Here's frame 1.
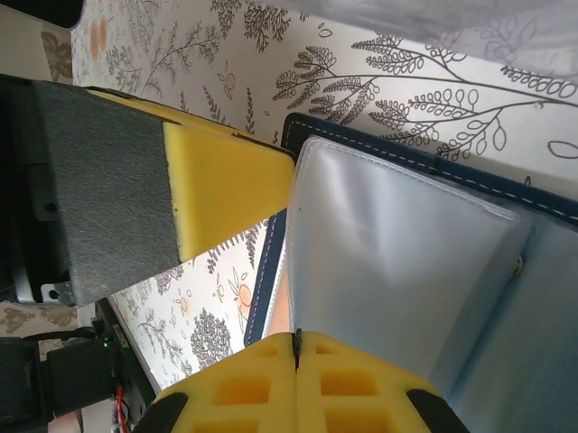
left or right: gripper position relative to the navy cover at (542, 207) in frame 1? left
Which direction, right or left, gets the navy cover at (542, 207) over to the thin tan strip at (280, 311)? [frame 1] left
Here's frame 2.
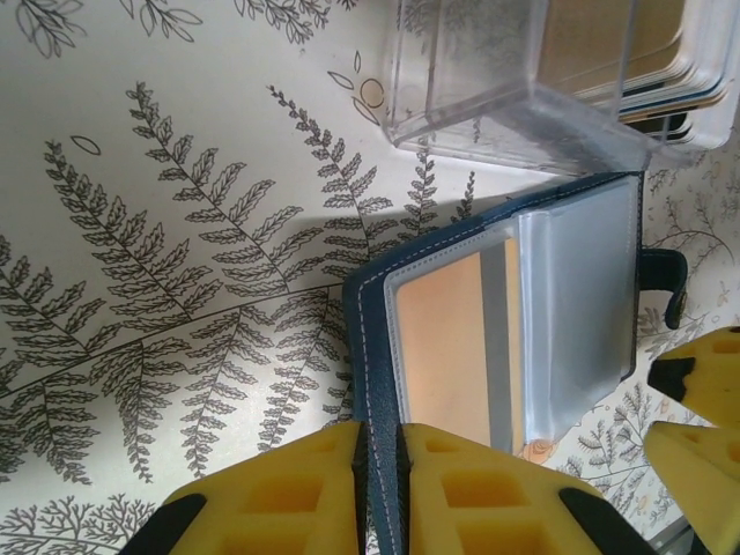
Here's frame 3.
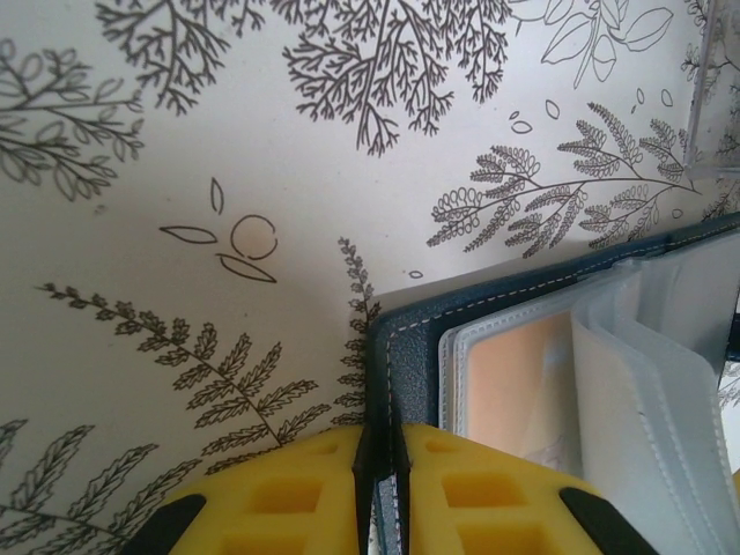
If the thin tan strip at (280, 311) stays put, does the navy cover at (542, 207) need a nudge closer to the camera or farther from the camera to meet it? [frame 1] farther
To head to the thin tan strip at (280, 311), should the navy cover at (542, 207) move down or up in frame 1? down
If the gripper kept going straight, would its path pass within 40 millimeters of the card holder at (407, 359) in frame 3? yep
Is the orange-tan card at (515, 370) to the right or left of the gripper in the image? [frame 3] right
